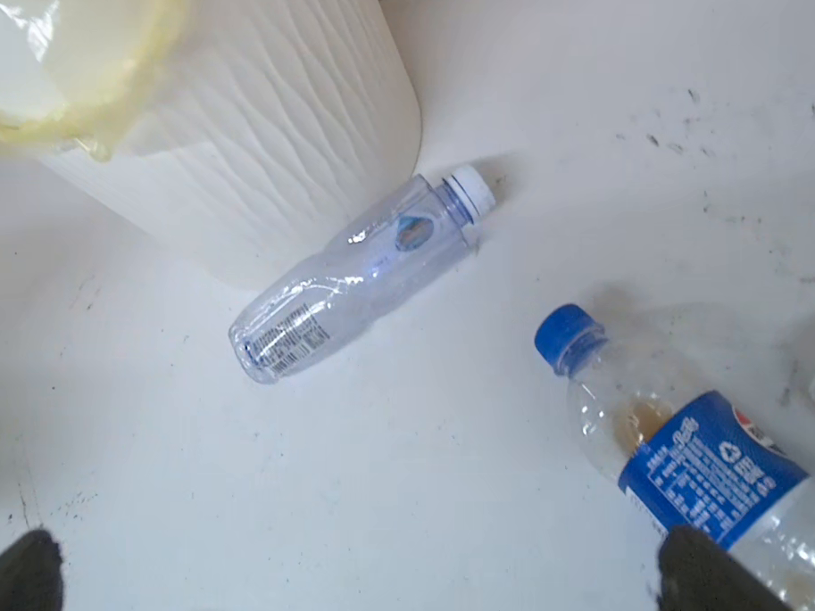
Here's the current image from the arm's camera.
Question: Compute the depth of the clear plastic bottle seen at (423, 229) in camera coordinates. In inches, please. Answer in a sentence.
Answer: The camera's distance to the clear plastic bottle seen at (423, 229) comes out to 14.1 in.

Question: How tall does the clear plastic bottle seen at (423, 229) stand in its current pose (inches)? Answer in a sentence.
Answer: As it sits, the clear plastic bottle seen at (423, 229) is 2.2 in tall.

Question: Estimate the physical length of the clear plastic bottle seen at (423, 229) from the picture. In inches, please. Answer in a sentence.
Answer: Measured along its longest side, the clear plastic bottle seen at (423, 229) is about 7.1 in.

